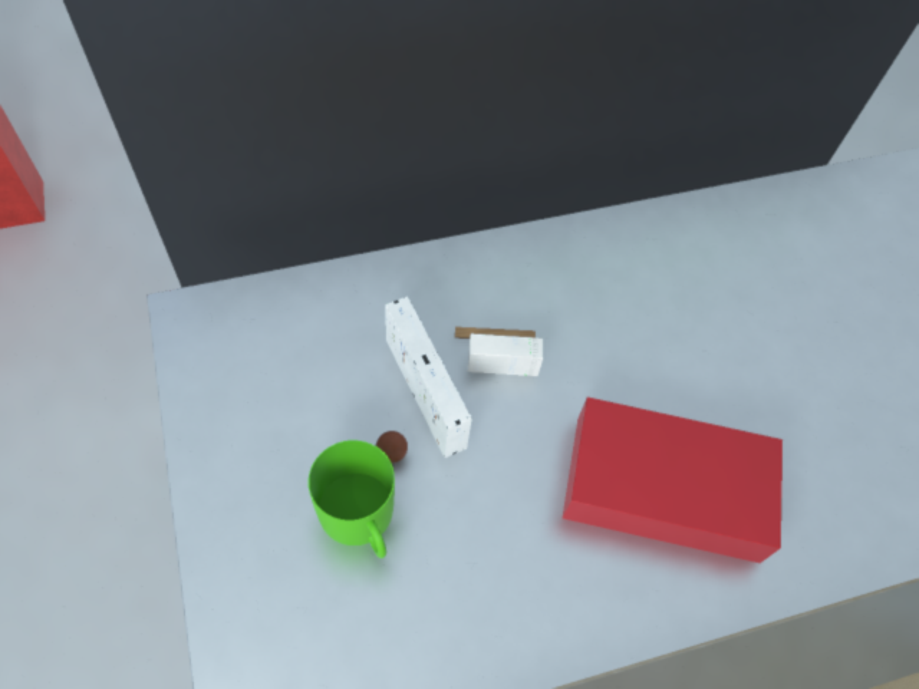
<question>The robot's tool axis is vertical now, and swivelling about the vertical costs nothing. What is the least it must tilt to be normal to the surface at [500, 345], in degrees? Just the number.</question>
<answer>0</answer>
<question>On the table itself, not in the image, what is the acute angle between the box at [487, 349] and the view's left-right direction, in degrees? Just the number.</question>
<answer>2</answer>
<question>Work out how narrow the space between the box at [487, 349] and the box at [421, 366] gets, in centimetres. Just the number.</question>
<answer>4.9</answer>
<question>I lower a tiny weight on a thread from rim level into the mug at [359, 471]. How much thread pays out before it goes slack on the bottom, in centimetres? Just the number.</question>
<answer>9.6</answer>
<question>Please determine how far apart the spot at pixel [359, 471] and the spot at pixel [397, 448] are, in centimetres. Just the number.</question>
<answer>5.6</answer>
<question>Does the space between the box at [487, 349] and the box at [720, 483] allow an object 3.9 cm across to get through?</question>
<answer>yes</answer>
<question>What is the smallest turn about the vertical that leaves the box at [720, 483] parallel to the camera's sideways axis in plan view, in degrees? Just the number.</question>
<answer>12</answer>
